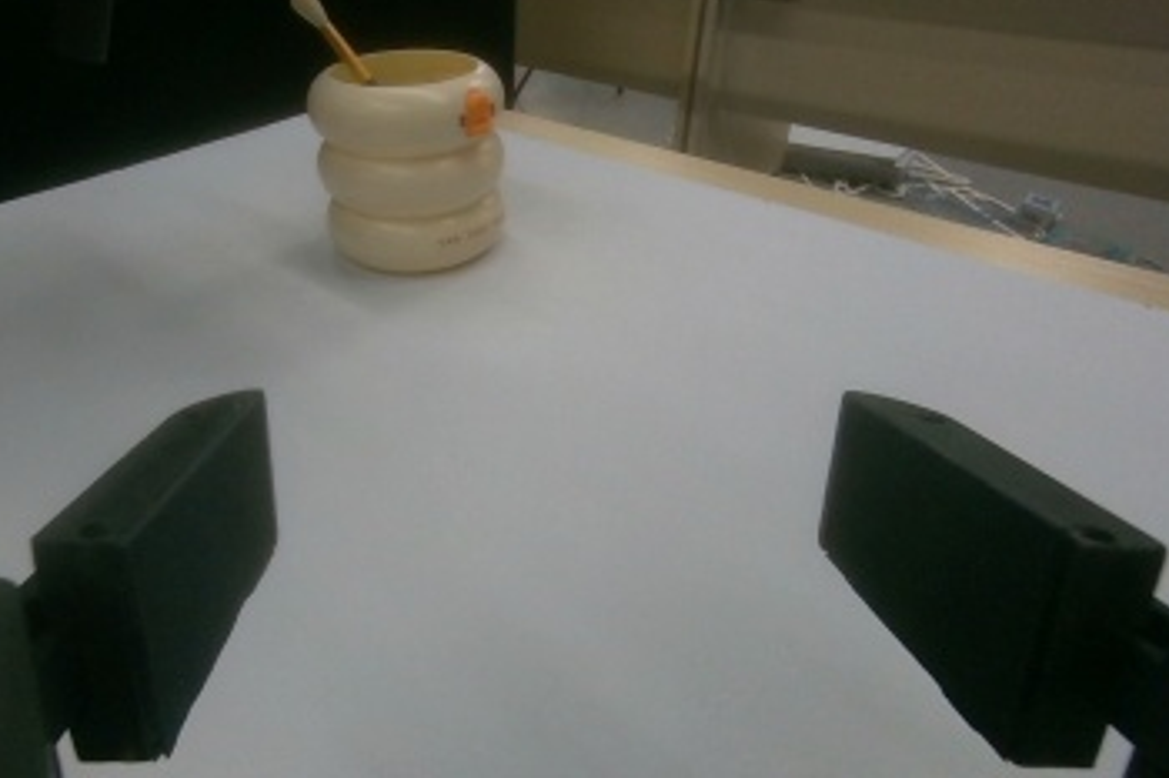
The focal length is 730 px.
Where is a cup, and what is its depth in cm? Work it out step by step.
Location: (409, 151)
Edge pixels: (318, 161), (502, 161)
Size in pixels = 502 - 318 = 184 px
True size ~ 9.7 cm
Distance from the camera = focal length * true size / size in pixels = 730 * 9.7 / 184 = 38.5 cm
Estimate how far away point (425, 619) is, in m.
0.226
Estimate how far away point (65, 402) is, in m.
0.315
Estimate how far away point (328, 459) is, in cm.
28.5
